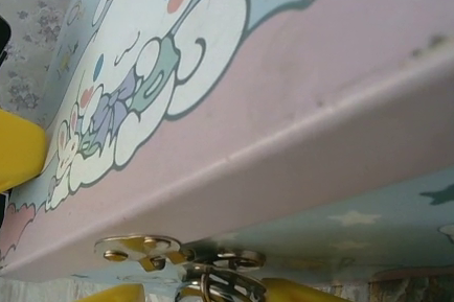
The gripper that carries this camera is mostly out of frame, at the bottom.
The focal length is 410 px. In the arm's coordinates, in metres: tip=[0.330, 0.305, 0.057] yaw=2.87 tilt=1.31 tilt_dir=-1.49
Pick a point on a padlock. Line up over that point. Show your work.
Padlock: at (222, 289)
Where the gripper would land: (201, 300)
Error right in the image: about 0.011 m
Error up in the image: about -0.001 m
Image right, in the arm's axes = (cos(yaw), sin(yaw)) = (cos(2.87), sin(2.87)) = (-0.963, 0.268)
Image up, in the arm's axes = (-sin(yaw), cos(yaw)) = (-0.268, -0.963)
Move = error right * image right + error up * image up = 0.011 * (-0.963, 0.268) + (-0.001) * (-0.268, -0.963) = (-0.010, 0.004) m
Target = tip + move = (0.330, 0.305) + (-0.010, 0.004) = (0.320, 0.309) m
Distance to move = sqrt((-0.010)^2 + 0.004^2) = 0.011 m
Already lined up (within 0.02 m)? 0.011 < 0.02, so yes
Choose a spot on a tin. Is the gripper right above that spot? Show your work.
Tin: at (279, 52)
Where the gripper would land: (201, 300)
Error right in the image: about 0.058 m
Error up in the image: about 0.005 m
Image right, in the arm's axes = (cos(yaw), sin(yaw)) = (cos(2.87), sin(2.87)) = (-0.963, 0.268)
Image up, in the arm's axes = (-sin(yaw), cos(yaw)) = (-0.268, -0.963)
Move = error right * image right + error up * image up = 0.058 * (-0.963, 0.268) + 0.005 * (-0.268, -0.963) = (-0.057, 0.011) m
Target = tip + move = (0.330, 0.305) + (-0.057, 0.011) = (0.273, 0.316) m
Distance to move = sqrt((-0.057)^2 + 0.011^2) = 0.058 m
Lined up (within 0.02 m)? 0.058 >= 0.02, so no
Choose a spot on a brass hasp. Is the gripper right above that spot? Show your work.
Brass hasp: at (141, 249)
Where the gripper would land: (201, 300)
Error right in the image: about 0.012 m, after correcting for the viewing angle (in raw pixels, the point is left of the landing spot)
Error up in the image: about 0.002 m
Image right, in the arm's axes = (cos(yaw), sin(yaw)) = (cos(2.87), sin(2.87)) = (-0.963, 0.268)
Image up, in the arm's axes = (-sin(yaw), cos(yaw)) = (-0.268, -0.963)
Move = error right * image right + error up * image up = 0.012 * (-0.963, 0.268) + 0.002 * (-0.268, -0.963) = (-0.012, 0.001) m
Target = tip + move = (0.330, 0.305) + (-0.012, 0.001) = (0.318, 0.306) m
Distance to move = sqrt((-0.012)^2 + 0.001^2) = 0.012 m
Lined up (within 0.02 m)? 0.012 < 0.02, so yes
